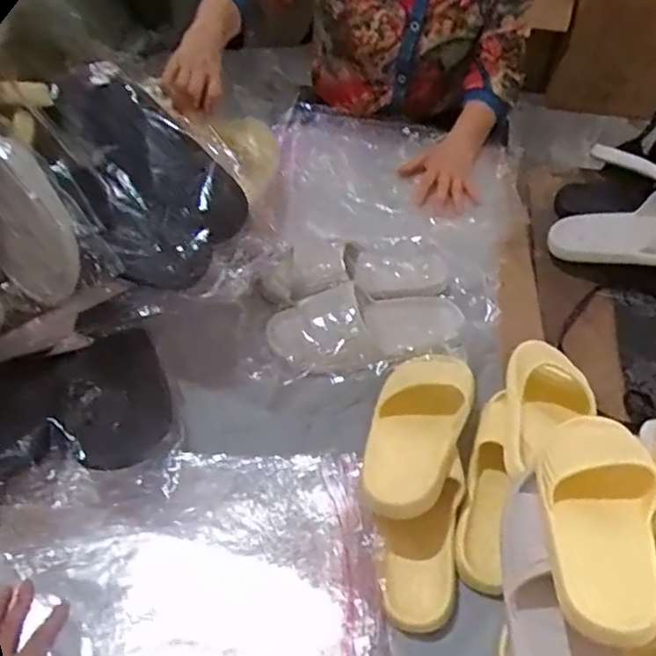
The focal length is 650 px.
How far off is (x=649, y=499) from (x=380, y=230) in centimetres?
57.6

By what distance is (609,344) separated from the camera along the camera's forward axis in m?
0.961

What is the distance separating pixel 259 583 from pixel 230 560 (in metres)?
0.041

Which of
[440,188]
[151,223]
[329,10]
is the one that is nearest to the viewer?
[151,223]

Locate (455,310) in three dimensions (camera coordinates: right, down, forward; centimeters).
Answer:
(17.5, -2.4, 88.8)

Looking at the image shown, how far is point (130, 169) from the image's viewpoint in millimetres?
817

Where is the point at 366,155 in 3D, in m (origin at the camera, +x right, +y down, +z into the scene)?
(0.070, -0.318, 1.188)

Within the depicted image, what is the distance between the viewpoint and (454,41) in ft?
4.155

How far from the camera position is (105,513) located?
0.713 meters

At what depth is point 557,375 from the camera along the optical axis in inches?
30.26

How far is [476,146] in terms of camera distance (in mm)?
1181

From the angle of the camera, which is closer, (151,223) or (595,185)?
(151,223)

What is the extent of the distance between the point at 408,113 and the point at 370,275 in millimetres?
603

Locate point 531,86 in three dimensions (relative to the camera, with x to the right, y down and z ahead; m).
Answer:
(0.840, -0.997, 2.667)

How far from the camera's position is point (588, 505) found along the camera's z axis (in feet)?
1.960

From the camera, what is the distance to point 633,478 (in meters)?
0.619

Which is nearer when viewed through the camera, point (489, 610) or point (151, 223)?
point (489, 610)

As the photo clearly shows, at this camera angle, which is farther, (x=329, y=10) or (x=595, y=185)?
(x=329, y=10)

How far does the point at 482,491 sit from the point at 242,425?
30.6 centimetres

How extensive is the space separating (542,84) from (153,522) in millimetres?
2499

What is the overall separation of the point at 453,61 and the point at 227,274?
79.2cm

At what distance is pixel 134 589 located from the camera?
68.7 cm

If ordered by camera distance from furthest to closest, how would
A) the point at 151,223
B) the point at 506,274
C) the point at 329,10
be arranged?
the point at 329,10, the point at 506,274, the point at 151,223
